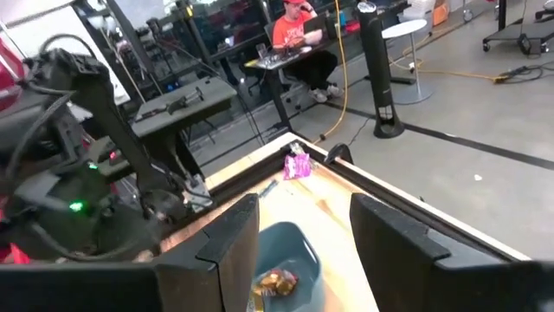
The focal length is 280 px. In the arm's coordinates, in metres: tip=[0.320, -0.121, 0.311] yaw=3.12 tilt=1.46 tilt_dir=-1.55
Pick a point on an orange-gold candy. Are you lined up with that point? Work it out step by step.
Orange-gold candy: at (278, 282)
Where the gripper would land if it went straight down: below the picture
Error right in the picture ~ -0.120 m
Error up in the picture ~ 0.214 m
Picture right, in the arm's axes = (cos(yaw), sin(yaw)) = (cos(3.12), sin(3.12)) = (-1.000, 0.022)
Picture up, in the arm's axes = (-sin(yaw), cos(yaw)) = (-0.022, -1.000)
Move = error right * picture right + error up * picture up = -0.120 * (-1.000, 0.022) + 0.214 * (-0.022, -1.000) = (0.115, -0.217) m
New position = tip + move = (0.320, -0.121) + (0.115, -0.217) = (0.435, -0.338) m
Length of the move = sqrt(0.115**2 + (-0.217)**2) = 0.246 m
Lined up (within 0.02 m)? 0.246 >= 0.02, so no
